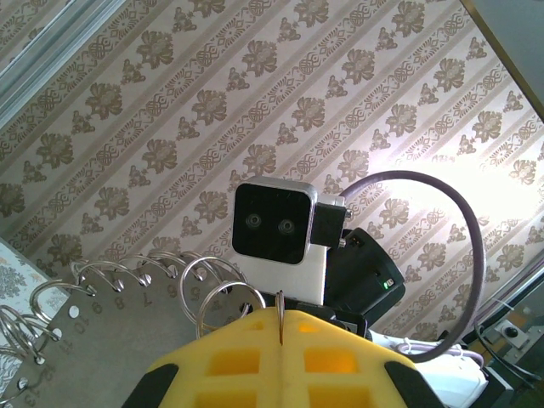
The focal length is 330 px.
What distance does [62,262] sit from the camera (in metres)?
0.662

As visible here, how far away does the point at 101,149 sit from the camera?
2.072 feet

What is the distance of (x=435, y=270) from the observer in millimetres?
753

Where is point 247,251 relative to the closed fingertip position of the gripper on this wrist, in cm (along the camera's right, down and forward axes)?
(-1.6, -0.9, 8.5)

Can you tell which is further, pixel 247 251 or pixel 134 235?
pixel 134 235

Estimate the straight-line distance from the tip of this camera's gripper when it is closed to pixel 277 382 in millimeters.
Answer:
35

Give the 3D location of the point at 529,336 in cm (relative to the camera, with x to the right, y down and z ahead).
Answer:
(56.8, 29.4, 73.3)

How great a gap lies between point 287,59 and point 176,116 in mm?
241

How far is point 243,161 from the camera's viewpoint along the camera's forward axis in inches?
26.14

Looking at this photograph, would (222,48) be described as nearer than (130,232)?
Yes

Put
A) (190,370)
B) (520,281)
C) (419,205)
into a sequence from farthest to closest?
1. (520,281)
2. (419,205)
3. (190,370)

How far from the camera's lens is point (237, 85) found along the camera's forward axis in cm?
63.7

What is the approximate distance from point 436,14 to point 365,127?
0.850 feet

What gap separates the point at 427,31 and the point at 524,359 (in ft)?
2.393

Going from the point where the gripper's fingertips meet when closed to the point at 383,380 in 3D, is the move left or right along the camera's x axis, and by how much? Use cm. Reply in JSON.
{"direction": "right", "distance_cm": 1.8}

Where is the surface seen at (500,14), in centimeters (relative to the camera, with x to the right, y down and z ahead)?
(44.9, -37.8, 65.4)

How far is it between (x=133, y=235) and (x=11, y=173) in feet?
0.825

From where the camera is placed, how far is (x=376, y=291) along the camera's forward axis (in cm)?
24.4

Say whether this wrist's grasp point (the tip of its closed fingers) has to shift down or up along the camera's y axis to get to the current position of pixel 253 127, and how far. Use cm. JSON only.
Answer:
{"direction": "up", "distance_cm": 18.7}

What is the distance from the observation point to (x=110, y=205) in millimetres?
652

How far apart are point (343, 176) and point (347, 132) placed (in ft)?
0.296

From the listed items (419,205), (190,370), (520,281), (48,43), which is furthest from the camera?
(520,281)

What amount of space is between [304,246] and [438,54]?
671mm

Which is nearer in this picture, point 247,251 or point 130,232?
point 247,251

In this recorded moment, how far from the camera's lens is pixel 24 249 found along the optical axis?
650mm

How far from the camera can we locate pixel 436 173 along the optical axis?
711 millimetres

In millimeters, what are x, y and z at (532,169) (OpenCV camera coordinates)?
(576, -78, 732)
